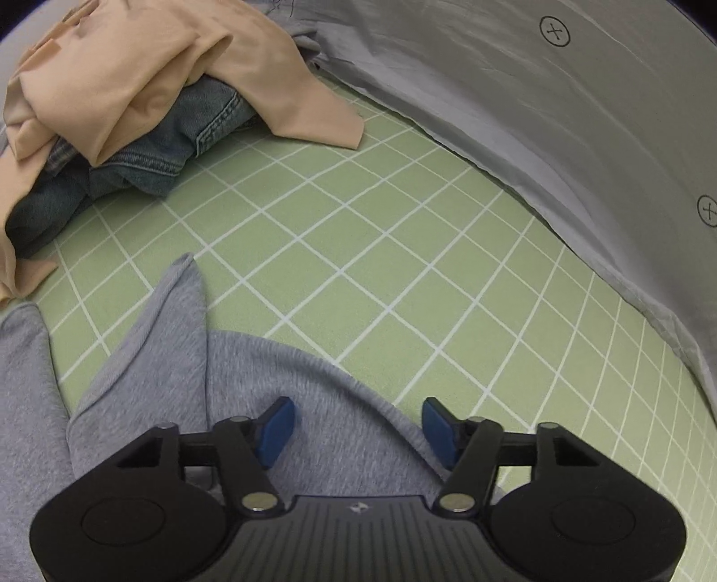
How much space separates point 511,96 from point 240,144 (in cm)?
24.9

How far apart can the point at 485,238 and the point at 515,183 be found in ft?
0.289

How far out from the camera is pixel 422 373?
0.183m

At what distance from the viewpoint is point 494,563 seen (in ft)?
0.138

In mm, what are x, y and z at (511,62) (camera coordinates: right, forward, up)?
(135, 200, 231)

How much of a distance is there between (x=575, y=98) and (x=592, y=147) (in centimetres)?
4.6

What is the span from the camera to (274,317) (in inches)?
7.32

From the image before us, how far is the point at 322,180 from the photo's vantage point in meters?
0.241

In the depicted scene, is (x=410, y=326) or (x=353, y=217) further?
(x=353, y=217)

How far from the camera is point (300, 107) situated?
255 millimetres

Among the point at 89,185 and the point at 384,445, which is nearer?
the point at 384,445

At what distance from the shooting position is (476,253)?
229 millimetres

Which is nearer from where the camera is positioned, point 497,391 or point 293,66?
point 497,391

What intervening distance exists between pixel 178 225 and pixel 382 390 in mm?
178

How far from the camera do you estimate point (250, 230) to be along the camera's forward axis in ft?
0.691

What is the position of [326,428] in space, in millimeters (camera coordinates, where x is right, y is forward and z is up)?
(-15, 157, -49)

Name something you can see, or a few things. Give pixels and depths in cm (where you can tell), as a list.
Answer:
- soft grey knit garment (148, 381): 14.4 cm
- peach cloth (148, 58)
- green gridded mat (359, 224): 22.5 cm

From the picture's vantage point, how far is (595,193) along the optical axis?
229 mm
